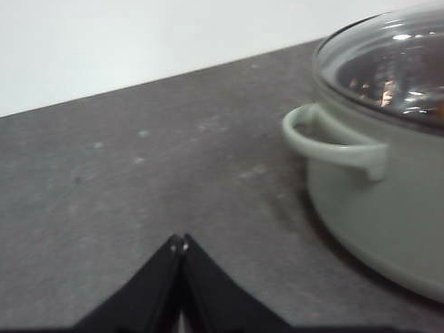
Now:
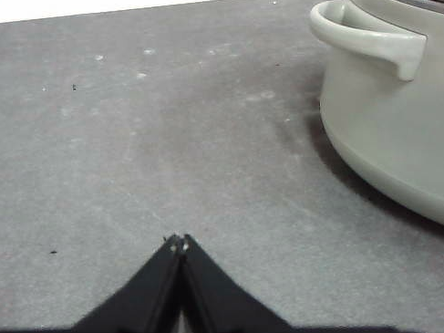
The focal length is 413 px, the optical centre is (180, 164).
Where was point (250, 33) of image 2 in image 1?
[236, 103]
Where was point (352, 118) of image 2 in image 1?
[337, 205]
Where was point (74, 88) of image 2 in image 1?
[78, 181]
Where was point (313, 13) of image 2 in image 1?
[284, 126]
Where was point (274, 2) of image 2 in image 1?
[254, 66]
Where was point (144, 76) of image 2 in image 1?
[142, 160]
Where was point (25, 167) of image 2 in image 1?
[41, 274]
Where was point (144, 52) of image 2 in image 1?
[139, 134]
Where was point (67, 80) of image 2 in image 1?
[70, 174]
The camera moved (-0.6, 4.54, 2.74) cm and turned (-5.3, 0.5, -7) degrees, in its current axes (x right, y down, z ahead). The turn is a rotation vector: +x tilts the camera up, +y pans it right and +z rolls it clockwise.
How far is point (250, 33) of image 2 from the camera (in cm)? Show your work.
Match in image 1: (236, 103)
Lens distortion: small
Corrected for the turn = (236, 103) rotated by (5.3, -0.5, 7) degrees = (243, 71)
Disparity in y = 71 - 33 = 38 px
Pixels from centre = 71 - 164 = -93 px
Depth = (focal length × move down - pixels from centre × move ahead) / disparity = (413 × 4.54 - (-93) × 2.74) / 38 = (1875.02 - (-254.82)) / 38 = 2129.84 / 38 = 56.0 cm
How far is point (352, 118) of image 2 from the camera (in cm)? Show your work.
Match in image 1: (337, 205)
Lens distortion: small
Corrected for the turn = (337, 205) rotated by (5.3, -0.5, 7) degrees = (328, 185)
Disparity in y = 185 - 118 = 67 px
Pixels from centre = 185 - 164 = 21 px
Depth = (focal length × move down - pixels from centre × move ahead) / disparity = (413 × 4.54 - 21 × 2.74) / 67 = (1875.02 - 57.54) / 67 = 1817.48 / 67 = 27.1 cm
